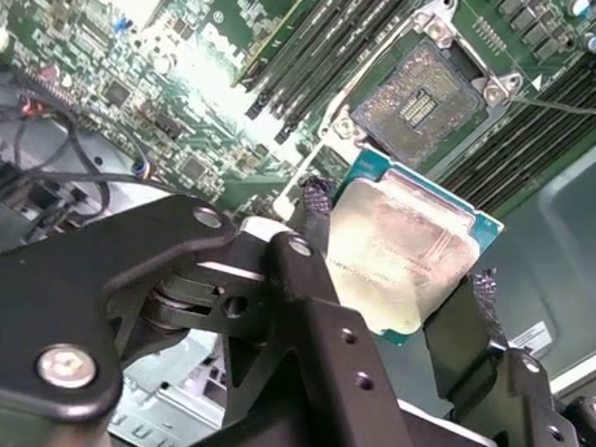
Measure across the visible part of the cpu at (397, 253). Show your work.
True span: about 4.1 cm
Edges: (331, 213), (455, 288)
Span in pixels = sqrt((455 - 331)^2 + (288 - 213)^2) = 145 px
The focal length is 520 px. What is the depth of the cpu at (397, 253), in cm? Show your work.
Depth = focal length * true span / span in pixels = 520 * 4.1 / 145 = 14.7 cm
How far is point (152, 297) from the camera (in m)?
0.100
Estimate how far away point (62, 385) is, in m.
0.060
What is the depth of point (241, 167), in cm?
31.8
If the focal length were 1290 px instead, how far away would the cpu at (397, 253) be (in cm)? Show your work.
Depth = focal length * true span / span in pixels = 1290 * 4.1 / 145 = 36.5 cm
